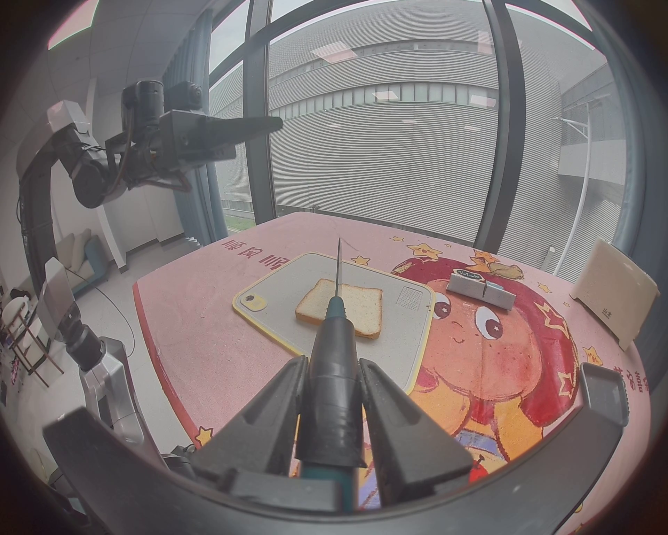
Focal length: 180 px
The spot at [355, 236] is at a depth of 46.1 cm.
Of the spot at [323, 268] and the spot at [238, 215], the one farther from the camera is the spot at [238, 215].
distance from the spot at [238, 215] to the spot at [452, 388] is roughly 207.2 cm
